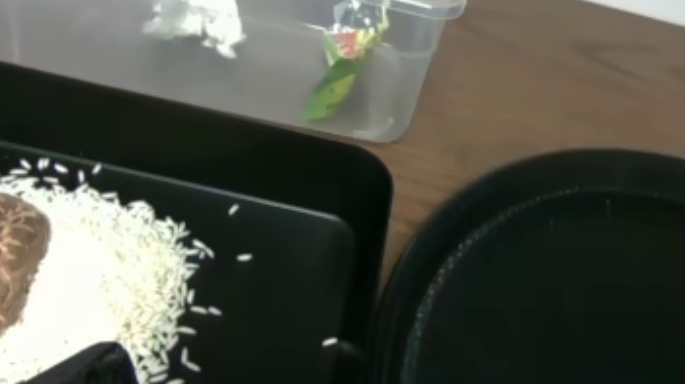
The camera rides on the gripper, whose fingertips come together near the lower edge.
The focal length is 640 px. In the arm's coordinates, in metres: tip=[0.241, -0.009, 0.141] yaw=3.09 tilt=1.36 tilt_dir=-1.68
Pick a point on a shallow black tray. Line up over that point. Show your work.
Shallow black tray: pixel (594, 275)
Going straight down, the gripper lands: below the picture
Error right in the picture ≈ 0.127 m
Error up in the picture ≈ 0.167 m
Picture right, in the arm's axes = (cos(yaw), sin(yaw)) = (cos(3.09), sin(3.09)) = (-0.999, 0.052)
Picture up, in the arm's axes = (-sin(yaw), cos(yaw)) = (-0.052, -0.999)
Move = error right × picture right + error up × picture up = 0.127 × (-0.999, 0.052) + 0.167 × (-0.052, -0.999) = (-0.136, -0.160) m
Target = tip + move = (0.241, -0.009) + (-0.136, -0.160) = (0.105, -0.169) m
Length of the move = √((-0.136)² + (-0.160)²) = 0.210 m
Lined up before the move (within 0.02 m)? 0.210 ≥ 0.02, so no
